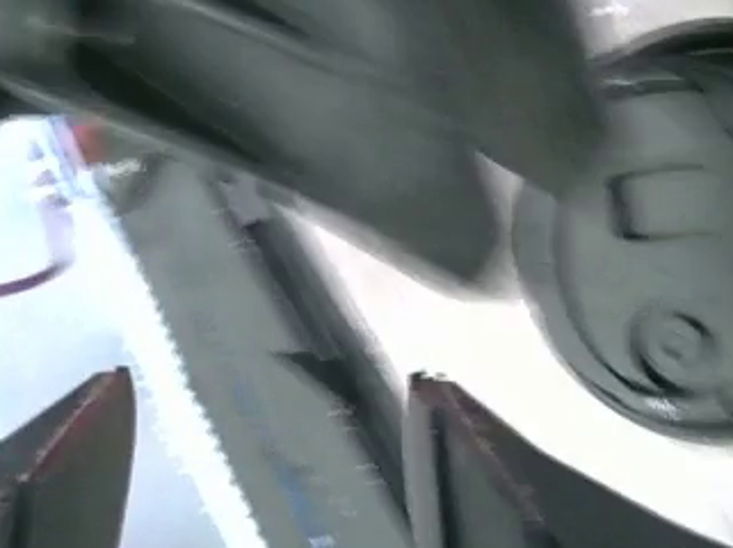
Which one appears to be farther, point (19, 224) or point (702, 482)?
point (19, 224)

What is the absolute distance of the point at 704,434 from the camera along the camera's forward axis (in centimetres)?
18.6

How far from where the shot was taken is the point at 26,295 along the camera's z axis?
71.6 centimetres

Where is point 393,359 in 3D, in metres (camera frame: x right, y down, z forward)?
(0.011, 0.038, 0.400)

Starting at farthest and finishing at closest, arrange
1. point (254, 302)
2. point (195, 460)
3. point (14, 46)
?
1. point (195, 460)
2. point (254, 302)
3. point (14, 46)

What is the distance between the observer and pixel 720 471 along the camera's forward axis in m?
0.292

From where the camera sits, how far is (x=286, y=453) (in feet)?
1.516

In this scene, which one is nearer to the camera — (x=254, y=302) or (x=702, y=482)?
(x=702, y=482)

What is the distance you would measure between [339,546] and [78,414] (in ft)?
1.126

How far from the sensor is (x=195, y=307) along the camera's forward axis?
51.3cm

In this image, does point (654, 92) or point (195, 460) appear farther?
point (195, 460)

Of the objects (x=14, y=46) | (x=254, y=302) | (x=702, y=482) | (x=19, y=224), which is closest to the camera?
(x=14, y=46)

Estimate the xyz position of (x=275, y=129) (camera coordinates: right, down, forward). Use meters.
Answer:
(-0.014, -0.021, 0.131)

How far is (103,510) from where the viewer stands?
0.124 meters

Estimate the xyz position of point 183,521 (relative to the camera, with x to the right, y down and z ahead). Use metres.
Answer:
(-0.115, 0.156, 0.552)

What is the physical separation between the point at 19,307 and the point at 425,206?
68.0 centimetres

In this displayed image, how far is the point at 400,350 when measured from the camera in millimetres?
397

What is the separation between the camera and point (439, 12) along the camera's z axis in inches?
4.42

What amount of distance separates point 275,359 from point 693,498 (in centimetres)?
22.5

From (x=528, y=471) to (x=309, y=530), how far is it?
0.372 meters

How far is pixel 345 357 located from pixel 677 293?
0.256 metres

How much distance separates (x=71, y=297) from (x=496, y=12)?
0.568m

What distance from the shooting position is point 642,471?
0.312 meters
